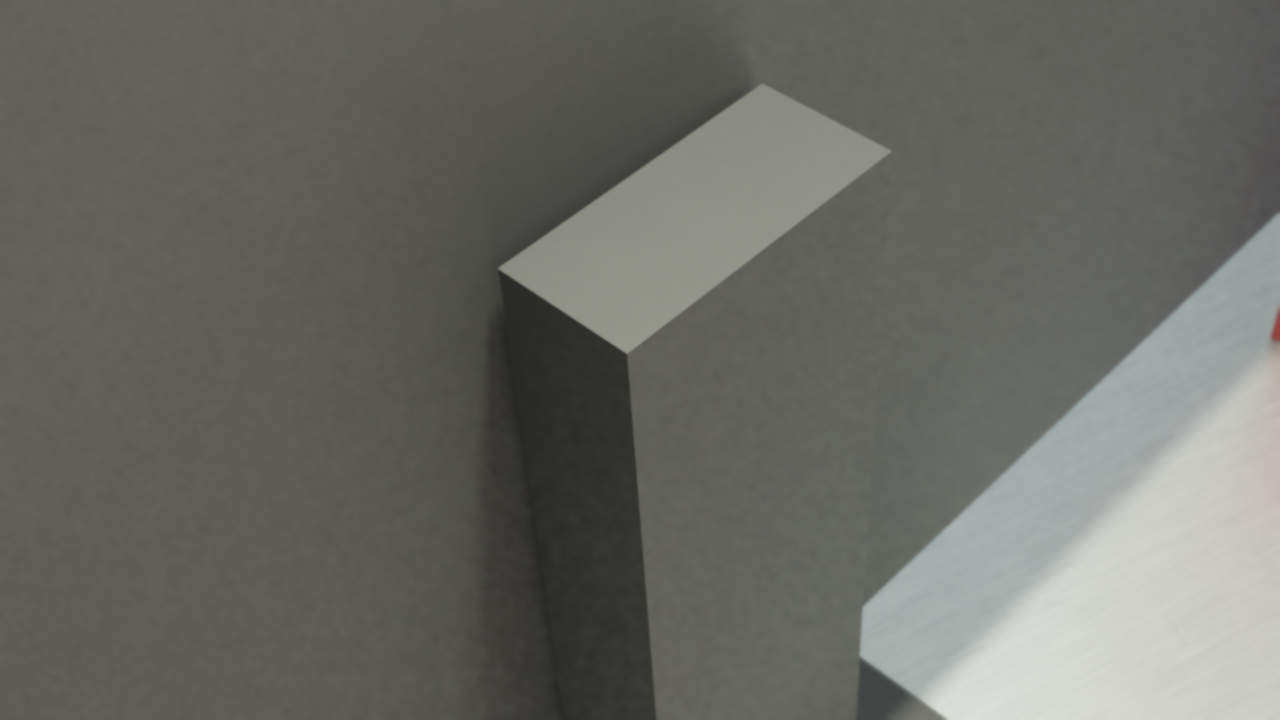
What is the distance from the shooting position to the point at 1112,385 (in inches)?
23.85

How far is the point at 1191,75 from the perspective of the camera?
403mm

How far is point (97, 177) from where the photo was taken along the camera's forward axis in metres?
0.190

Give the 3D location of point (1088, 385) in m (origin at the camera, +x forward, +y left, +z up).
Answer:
(0.453, -0.113, -0.006)

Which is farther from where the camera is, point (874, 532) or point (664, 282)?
point (874, 532)

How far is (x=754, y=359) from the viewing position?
0.854 feet

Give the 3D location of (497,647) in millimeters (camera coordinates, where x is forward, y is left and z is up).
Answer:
(300, 24, -48)

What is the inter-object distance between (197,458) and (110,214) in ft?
0.132

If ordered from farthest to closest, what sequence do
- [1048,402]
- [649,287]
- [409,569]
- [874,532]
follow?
1. [1048,402]
2. [874,532]
3. [409,569]
4. [649,287]

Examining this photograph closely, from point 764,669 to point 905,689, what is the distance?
0.208m

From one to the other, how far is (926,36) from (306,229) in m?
0.132

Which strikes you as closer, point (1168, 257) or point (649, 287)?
point (649, 287)

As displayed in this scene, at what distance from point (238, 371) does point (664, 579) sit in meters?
0.081

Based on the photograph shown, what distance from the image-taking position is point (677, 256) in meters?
0.247

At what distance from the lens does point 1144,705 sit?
517 mm

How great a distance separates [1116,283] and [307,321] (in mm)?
259

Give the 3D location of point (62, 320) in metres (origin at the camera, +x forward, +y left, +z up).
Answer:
(0.196, 0.063, 0.004)

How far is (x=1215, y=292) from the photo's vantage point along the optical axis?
2.081 feet

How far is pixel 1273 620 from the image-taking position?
1.757 feet

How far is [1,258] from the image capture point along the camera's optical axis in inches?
7.34

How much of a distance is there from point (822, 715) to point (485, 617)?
0.089 metres

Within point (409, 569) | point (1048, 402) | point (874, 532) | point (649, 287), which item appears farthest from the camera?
point (1048, 402)

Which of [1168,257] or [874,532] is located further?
[1168,257]
